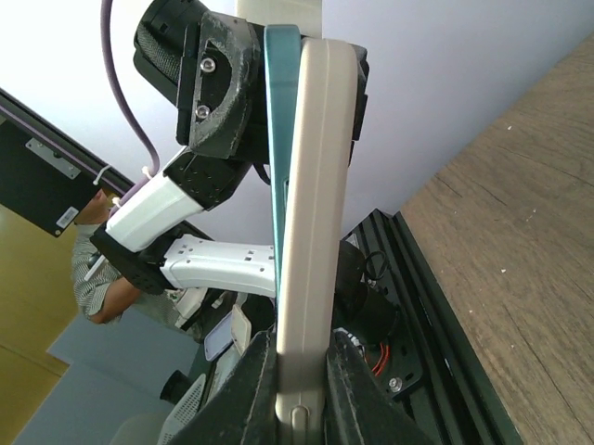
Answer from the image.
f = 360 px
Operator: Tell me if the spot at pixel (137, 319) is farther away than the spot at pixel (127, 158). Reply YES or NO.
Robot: YES
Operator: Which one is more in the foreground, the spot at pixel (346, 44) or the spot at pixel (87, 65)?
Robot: spot at pixel (346, 44)
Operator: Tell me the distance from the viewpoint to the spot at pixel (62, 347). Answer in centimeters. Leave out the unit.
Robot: 305.7
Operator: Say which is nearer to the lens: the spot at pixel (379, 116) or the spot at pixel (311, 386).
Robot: spot at pixel (311, 386)
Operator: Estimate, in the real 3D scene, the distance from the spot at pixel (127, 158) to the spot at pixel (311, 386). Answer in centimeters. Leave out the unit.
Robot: 72.9
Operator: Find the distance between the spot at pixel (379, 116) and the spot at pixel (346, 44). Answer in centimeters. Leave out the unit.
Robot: 61.0
